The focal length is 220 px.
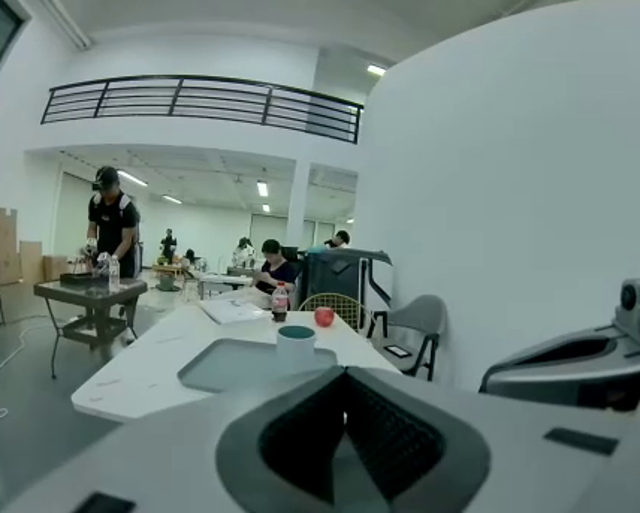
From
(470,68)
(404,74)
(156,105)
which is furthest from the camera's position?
(156,105)

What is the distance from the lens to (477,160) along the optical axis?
119.9cm

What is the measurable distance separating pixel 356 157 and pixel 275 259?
7.008 feet

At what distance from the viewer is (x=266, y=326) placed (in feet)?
2.570

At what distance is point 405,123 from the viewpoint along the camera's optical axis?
2075mm

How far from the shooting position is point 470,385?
1.062 m

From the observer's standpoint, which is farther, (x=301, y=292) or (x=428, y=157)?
(x=301, y=292)

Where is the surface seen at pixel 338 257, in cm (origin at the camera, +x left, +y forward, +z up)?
(-14.0, 170.0, -1.2)

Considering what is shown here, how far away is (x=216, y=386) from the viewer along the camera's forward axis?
404mm

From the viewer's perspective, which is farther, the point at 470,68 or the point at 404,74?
the point at 404,74

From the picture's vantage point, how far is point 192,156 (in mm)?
3463

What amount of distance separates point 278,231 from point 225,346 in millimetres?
5809

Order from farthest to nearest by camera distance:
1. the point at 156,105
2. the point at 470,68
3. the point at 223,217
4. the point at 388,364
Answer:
the point at 223,217 > the point at 156,105 > the point at 470,68 > the point at 388,364

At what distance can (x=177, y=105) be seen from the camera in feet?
9.482

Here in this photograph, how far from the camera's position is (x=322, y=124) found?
3336mm

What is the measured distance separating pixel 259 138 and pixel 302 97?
3.584 ft

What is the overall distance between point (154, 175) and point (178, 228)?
1502mm

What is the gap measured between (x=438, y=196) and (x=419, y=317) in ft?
3.033

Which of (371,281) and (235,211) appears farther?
(235,211)

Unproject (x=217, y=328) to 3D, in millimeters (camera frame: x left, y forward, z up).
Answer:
(348, 720, -241)

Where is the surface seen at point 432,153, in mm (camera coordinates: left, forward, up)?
(-923, 1644, 863)

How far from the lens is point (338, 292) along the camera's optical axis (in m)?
1.678

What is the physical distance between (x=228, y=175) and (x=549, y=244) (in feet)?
16.375
